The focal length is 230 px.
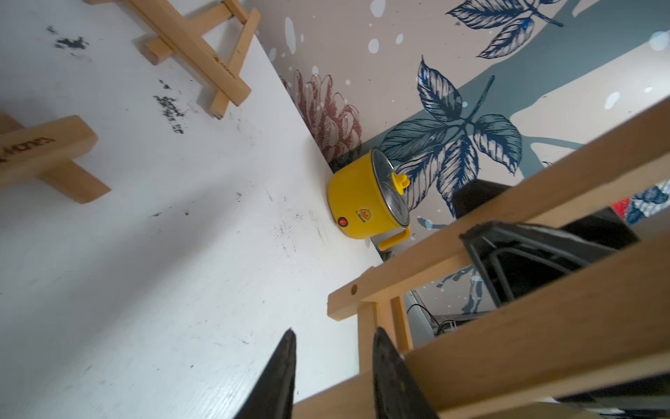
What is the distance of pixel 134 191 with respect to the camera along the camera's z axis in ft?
0.763

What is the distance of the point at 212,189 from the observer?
30.1cm

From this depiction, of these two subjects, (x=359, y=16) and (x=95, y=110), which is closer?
(x=95, y=110)

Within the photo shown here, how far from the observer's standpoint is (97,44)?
24.9 centimetres

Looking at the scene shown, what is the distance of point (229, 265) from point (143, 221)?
0.319ft

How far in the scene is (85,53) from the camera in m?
0.237

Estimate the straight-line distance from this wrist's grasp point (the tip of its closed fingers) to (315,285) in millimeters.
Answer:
310

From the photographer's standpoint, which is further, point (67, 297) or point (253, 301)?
point (253, 301)

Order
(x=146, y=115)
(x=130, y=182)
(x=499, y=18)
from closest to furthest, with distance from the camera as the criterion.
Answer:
(x=130, y=182)
(x=146, y=115)
(x=499, y=18)

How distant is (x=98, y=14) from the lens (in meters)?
0.260

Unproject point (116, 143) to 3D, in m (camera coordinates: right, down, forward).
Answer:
(-0.215, -0.057, 0.233)

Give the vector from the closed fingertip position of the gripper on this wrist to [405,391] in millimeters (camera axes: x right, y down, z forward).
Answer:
(20, -2, -31)

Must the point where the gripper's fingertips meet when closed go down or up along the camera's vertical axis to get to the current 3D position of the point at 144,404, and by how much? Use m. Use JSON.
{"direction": "down", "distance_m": 0.101}

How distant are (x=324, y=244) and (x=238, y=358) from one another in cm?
22.9

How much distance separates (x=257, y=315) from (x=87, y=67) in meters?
0.304

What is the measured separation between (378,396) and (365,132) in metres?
0.531

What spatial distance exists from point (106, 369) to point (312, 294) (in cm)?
24.7

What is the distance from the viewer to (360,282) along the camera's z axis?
17.1 cm

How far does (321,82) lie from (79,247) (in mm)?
503

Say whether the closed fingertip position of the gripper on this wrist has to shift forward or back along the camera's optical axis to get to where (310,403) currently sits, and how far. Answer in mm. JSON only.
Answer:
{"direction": "forward", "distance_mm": 19}

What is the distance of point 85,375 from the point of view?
171 millimetres

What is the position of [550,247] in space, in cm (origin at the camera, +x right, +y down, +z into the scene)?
(8.7, 1.6, 9.4)

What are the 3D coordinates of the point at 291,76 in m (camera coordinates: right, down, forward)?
(-0.104, -0.295, 0.578)

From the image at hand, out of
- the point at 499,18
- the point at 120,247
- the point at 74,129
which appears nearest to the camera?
the point at 74,129

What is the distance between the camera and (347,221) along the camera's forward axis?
1.586ft

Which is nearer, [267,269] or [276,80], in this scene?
[267,269]

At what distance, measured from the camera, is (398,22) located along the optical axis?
0.442 metres
